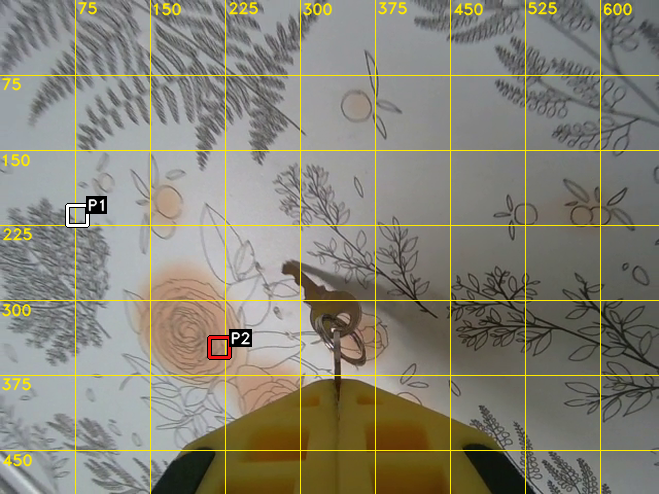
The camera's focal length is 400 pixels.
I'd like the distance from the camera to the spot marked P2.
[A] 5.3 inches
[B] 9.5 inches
A
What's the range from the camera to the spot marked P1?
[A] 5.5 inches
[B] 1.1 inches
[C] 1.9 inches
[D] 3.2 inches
A
